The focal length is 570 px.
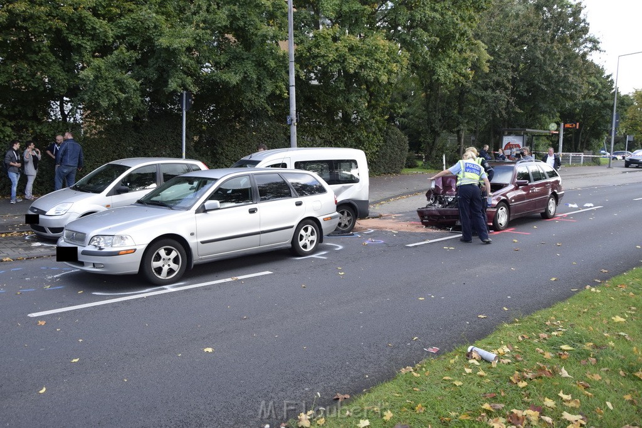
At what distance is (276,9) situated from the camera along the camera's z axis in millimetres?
17875

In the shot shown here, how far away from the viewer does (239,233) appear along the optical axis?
855 cm

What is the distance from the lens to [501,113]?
32.9m

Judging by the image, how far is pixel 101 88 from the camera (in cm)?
1448

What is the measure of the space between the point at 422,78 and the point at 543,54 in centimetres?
965

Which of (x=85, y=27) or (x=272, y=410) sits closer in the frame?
(x=272, y=410)

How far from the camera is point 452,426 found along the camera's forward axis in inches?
145

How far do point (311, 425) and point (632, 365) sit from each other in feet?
8.67

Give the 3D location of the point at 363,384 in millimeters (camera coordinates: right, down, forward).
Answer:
(342, 1377, 4570)

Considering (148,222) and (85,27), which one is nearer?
(148,222)

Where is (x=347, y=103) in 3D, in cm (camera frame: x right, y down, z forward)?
(103, -435, 2231)

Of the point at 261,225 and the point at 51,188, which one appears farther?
the point at 51,188

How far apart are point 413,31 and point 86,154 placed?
45.8 feet

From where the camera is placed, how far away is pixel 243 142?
68.0ft

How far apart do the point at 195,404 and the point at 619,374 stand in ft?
10.7

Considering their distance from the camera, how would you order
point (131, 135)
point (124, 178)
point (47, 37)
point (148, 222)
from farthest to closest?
point (131, 135) > point (47, 37) > point (124, 178) > point (148, 222)

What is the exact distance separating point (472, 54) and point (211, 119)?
1489cm

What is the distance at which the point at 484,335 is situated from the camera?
5645 mm

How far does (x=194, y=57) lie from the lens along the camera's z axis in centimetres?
1686

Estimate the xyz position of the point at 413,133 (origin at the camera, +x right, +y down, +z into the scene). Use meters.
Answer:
(6.09, -5.29, 37.28)

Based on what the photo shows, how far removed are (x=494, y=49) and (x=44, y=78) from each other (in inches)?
987

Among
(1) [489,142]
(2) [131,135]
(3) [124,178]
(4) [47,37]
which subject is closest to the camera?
(3) [124,178]

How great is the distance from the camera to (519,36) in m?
33.3
